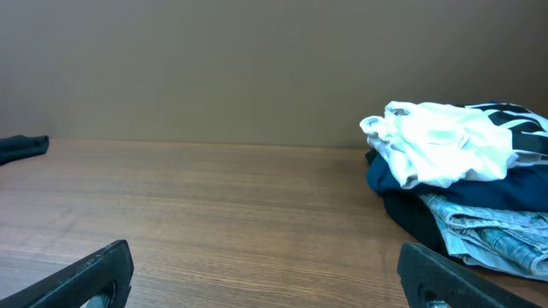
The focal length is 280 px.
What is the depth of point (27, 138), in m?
0.70
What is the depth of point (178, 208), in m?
0.44
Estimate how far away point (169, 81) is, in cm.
61.4
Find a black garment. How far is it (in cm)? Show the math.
Pixel: (408, 210)
Edge pixels: (387, 191), (445, 244)
Span in the image = sqrt((445 - 387)**2 + (244 - 191)**2) = 79 px
Actual span ~ 10.8 cm
Depth = focal length * actual span / span in the image = 280 * 10.8 / 79 = 38.3 cm
